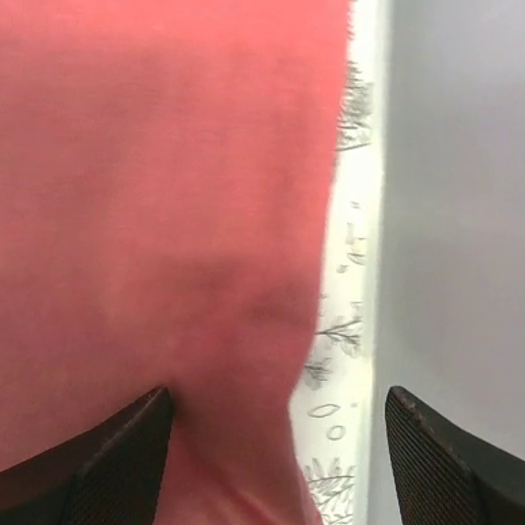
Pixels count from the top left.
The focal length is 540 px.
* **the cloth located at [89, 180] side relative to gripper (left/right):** Left
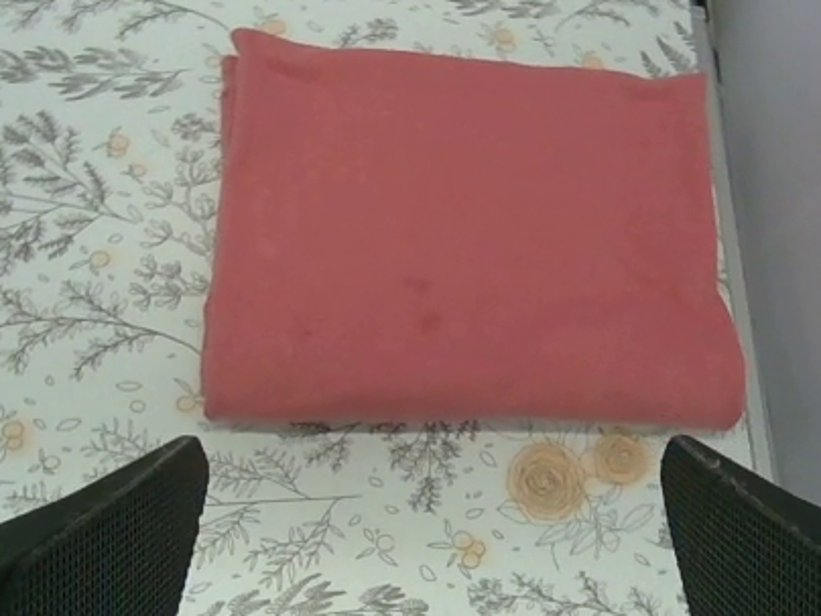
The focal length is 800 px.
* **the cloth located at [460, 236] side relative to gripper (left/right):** Right
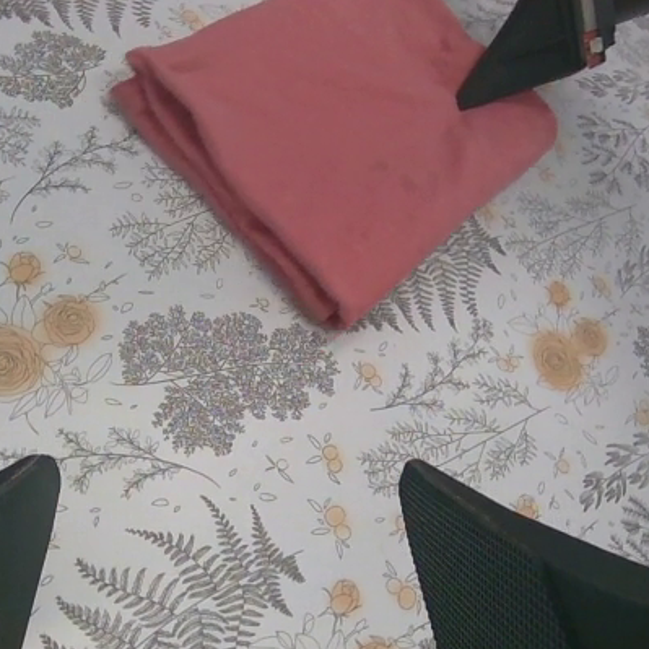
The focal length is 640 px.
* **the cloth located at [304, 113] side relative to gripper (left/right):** Right
